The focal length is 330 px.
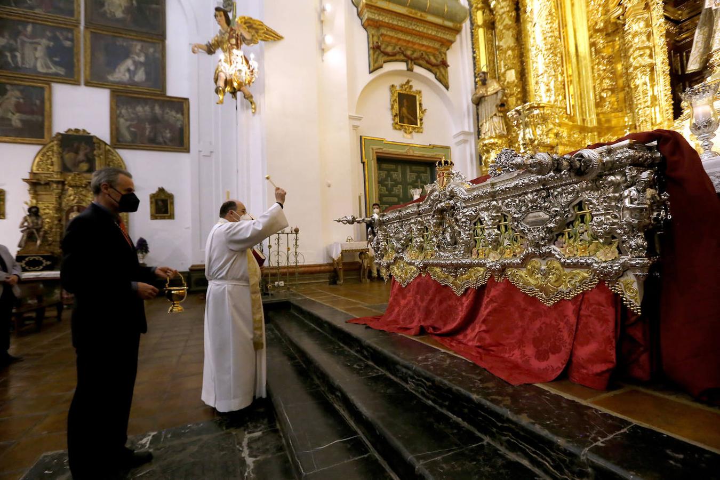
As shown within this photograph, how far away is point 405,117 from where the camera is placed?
828 centimetres

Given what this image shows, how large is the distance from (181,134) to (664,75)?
1088 cm

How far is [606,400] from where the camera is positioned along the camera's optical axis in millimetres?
1244

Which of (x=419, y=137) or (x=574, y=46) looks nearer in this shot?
(x=574, y=46)

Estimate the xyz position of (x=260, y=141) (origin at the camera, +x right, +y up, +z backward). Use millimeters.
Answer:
(-1994, 1983, -6539)

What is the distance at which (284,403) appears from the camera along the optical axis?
202 centimetres

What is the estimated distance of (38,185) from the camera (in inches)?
326

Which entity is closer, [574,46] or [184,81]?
[574,46]

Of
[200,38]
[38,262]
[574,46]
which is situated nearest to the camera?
[574,46]

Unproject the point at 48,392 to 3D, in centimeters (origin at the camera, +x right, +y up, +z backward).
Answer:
(-238, -117, -250)

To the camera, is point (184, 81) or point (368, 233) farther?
point (184, 81)

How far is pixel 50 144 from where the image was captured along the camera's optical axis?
27.7ft

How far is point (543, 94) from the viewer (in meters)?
5.84

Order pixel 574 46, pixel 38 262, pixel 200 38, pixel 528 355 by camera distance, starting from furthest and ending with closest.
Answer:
pixel 200 38 > pixel 38 262 > pixel 574 46 > pixel 528 355

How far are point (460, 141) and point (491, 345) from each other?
25.3ft

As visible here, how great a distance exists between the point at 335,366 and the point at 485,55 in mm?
8668

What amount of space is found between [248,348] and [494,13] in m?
9.42

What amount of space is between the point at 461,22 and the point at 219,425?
32.7 ft

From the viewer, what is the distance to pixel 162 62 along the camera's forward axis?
9.61 metres

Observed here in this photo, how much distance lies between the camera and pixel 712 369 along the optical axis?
1.17m

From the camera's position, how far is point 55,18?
28.8 ft

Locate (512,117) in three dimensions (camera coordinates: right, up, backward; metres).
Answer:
(3.00, 2.42, -6.41)

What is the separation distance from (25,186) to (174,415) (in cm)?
977
